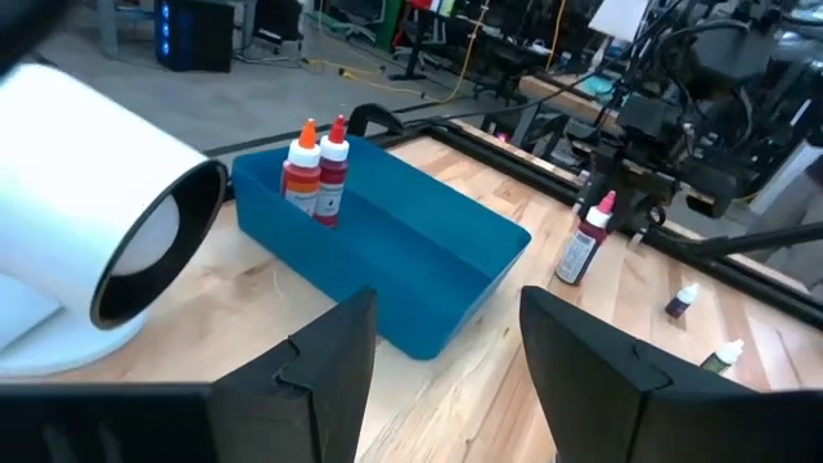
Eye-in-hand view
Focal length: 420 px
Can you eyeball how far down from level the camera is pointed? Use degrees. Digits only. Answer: 31
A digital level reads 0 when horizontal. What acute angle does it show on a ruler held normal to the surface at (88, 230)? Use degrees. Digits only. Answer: 34
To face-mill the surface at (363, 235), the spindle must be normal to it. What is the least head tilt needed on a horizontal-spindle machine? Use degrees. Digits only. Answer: 89
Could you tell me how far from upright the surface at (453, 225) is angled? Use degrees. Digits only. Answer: 6
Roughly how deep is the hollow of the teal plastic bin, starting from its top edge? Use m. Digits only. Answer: 0.06
